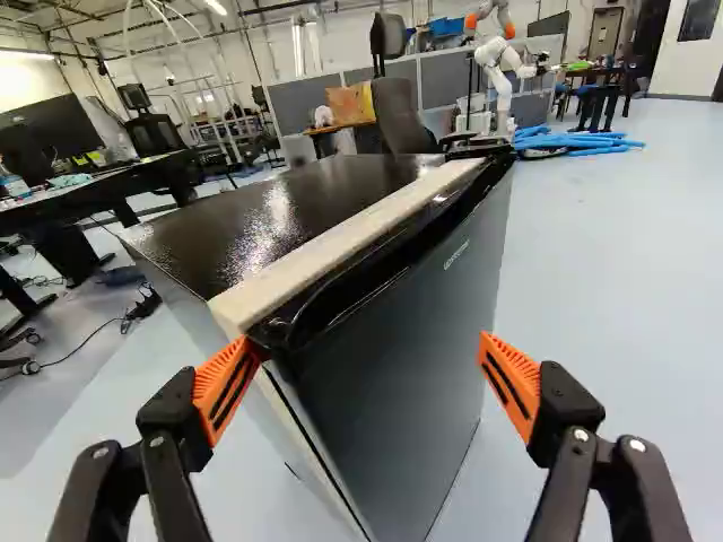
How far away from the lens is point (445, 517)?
67.9 cm

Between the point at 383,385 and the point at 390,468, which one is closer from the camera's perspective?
the point at 383,385

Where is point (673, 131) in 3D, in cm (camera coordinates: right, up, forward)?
(394.8, 197.9, 336.5)

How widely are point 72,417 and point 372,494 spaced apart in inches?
60.09

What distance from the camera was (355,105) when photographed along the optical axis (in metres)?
2.609

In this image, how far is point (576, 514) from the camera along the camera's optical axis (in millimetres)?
80

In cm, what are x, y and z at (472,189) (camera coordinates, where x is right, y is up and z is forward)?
(13.0, 12.1, 35.1)

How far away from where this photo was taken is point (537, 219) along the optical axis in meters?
1.949

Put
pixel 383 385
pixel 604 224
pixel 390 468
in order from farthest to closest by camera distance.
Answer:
pixel 604 224
pixel 390 468
pixel 383 385

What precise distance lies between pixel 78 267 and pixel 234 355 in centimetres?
341.8

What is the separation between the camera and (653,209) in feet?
6.006

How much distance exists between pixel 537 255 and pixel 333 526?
1.600 metres

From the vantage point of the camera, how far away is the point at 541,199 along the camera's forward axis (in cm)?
223.3

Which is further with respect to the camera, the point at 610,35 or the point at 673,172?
the point at 610,35

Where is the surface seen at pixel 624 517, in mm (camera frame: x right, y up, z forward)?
(89, -83, 91)

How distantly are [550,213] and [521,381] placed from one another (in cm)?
231.2

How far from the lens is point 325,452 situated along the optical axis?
246 millimetres

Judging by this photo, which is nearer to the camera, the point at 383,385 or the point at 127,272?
the point at 383,385

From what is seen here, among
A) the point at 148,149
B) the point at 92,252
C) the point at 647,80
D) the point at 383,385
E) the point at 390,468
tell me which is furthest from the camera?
the point at 647,80

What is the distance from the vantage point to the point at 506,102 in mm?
2599

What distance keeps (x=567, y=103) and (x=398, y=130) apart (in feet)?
17.631

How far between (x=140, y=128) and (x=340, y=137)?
6.390 ft

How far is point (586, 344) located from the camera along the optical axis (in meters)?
1.035
